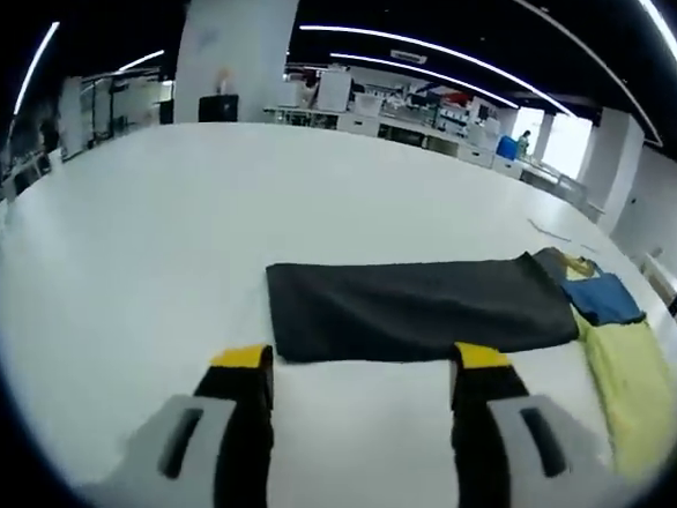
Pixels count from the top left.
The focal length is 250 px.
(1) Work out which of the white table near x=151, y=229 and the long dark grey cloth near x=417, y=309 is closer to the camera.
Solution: long dark grey cloth
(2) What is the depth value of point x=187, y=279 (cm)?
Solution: 17.5
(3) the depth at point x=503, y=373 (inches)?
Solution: 2.9
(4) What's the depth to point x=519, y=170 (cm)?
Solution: 195.0
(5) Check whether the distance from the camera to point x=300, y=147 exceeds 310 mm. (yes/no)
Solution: yes
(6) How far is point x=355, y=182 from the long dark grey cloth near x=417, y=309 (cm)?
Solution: 28.4
